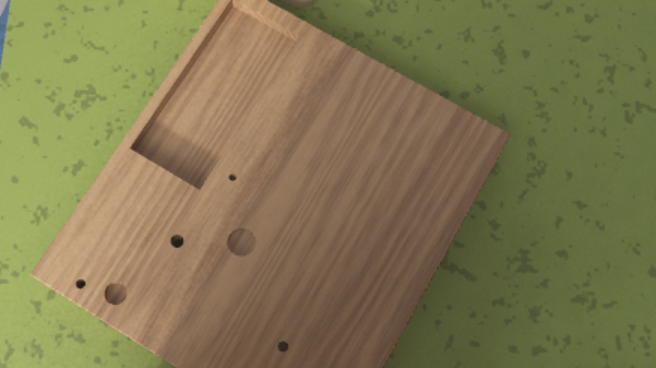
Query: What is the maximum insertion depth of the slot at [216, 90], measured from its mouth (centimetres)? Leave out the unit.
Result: 1
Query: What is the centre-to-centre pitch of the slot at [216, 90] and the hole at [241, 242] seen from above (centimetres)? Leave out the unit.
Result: 9
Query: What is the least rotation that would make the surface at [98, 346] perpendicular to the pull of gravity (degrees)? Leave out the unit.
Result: 0
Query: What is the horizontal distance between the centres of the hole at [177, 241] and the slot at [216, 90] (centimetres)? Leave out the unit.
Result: 9
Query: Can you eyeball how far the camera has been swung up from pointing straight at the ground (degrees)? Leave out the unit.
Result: 15
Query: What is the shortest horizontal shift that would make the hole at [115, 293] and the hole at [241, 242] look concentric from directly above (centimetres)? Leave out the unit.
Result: 7
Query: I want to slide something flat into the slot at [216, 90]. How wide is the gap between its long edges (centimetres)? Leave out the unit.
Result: 5
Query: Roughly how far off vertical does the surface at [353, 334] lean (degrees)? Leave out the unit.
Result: 90
